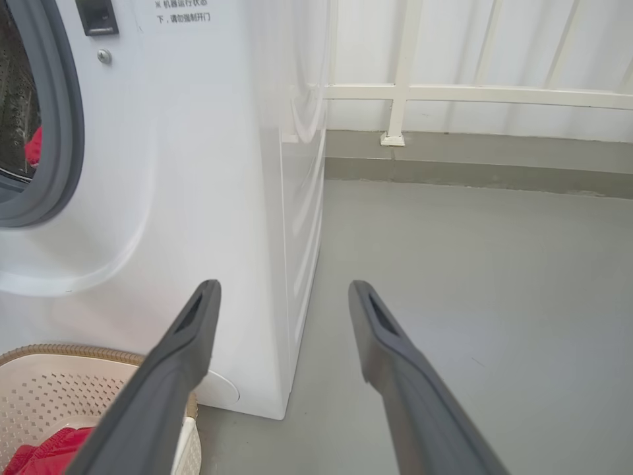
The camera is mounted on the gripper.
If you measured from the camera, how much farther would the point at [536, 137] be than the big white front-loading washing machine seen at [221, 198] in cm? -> 97.7 centimetres.
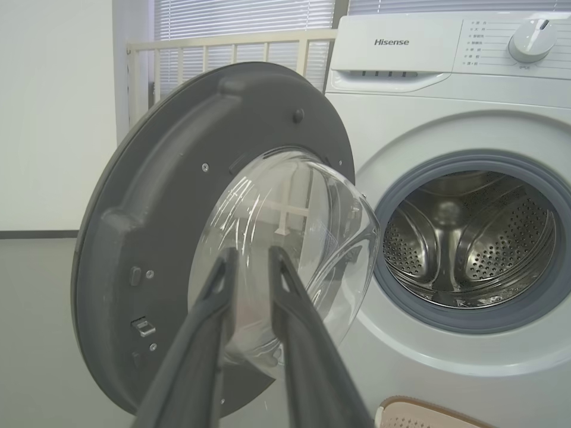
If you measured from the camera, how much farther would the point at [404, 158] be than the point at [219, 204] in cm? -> 28.8 centimetres.
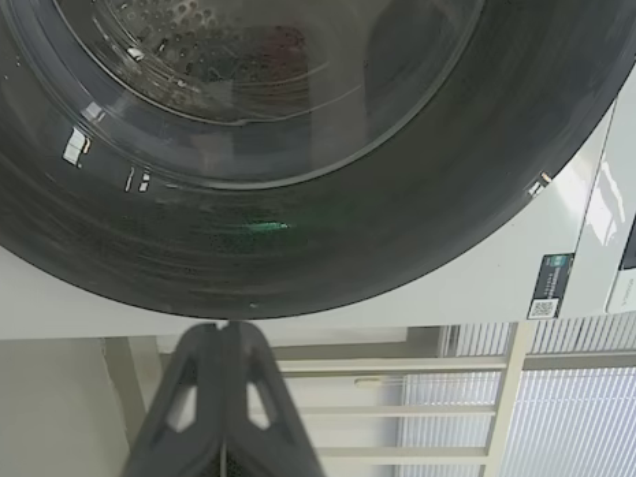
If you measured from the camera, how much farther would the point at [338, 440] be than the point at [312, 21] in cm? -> 158.3 centimetres.
